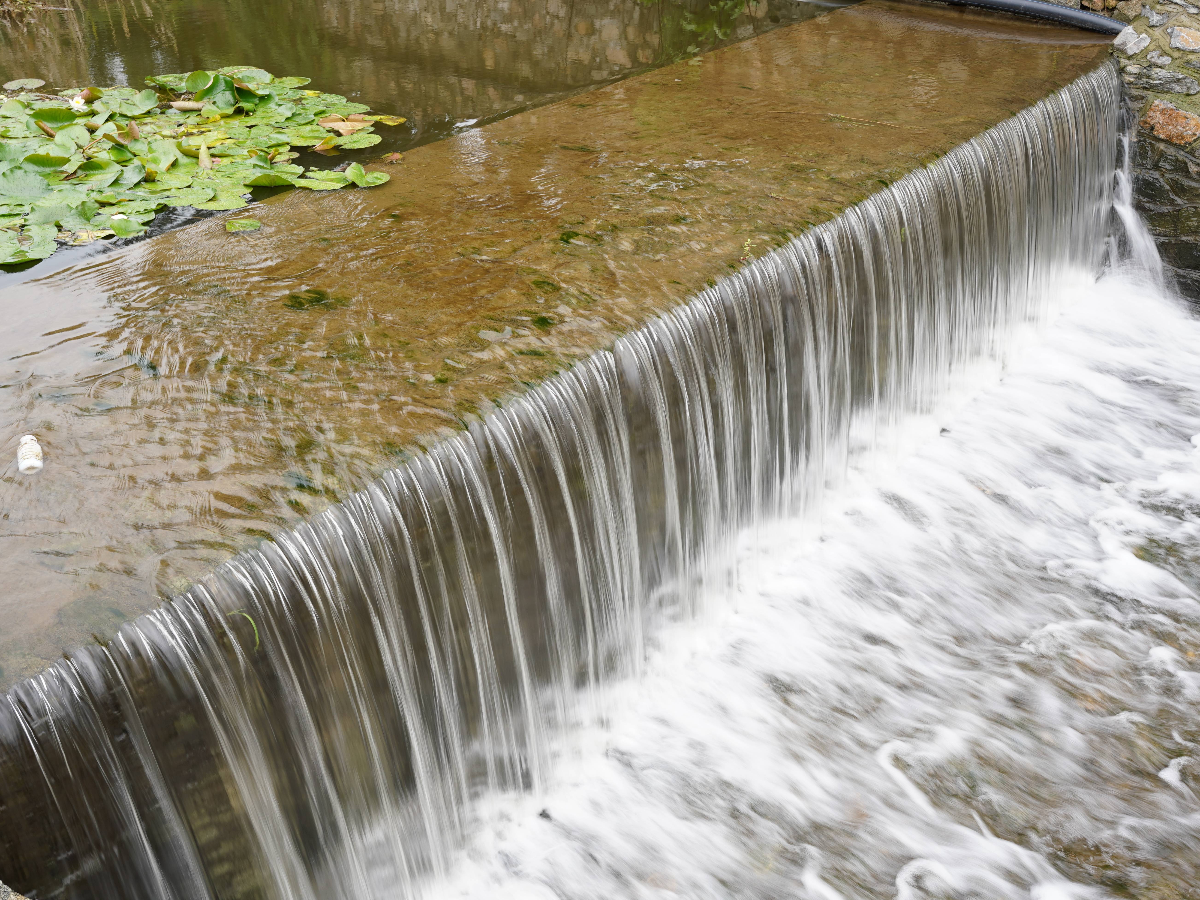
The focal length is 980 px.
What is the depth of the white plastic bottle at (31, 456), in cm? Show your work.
Endpoints: (30, 434), (30, 473)
Actual span ≈ 9.8 cm
Span in the image = 473 - 434 = 39 px
Distance from the camera = focal length * actual span / span in the image = 980 * 9.8 / 39 = 246.3 cm
